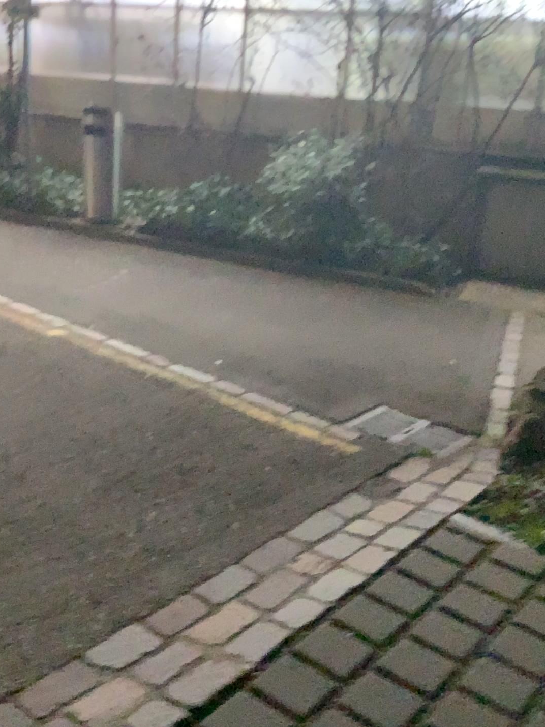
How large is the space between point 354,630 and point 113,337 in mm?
2845

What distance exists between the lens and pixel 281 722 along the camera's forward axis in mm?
1971

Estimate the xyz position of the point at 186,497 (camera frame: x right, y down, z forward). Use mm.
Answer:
(-328, 509, 3083)

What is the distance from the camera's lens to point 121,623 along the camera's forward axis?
91.0 inches

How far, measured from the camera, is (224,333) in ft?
16.1

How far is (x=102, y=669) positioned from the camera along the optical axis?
82.7 inches

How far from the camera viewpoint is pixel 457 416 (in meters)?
4.22

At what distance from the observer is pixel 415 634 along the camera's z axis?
2383mm

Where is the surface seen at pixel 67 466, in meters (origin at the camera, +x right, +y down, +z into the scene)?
(-0.81, 0.41, 3.19)

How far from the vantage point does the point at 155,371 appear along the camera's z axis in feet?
14.2

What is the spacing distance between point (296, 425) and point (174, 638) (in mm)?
1713

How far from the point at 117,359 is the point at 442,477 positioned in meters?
1.91

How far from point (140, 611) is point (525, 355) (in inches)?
132

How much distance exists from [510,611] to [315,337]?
2.62 m

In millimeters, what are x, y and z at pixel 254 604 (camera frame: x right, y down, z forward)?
(-54, 731, 2468)

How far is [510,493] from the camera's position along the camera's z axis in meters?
3.40

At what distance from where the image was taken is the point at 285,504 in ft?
10.2
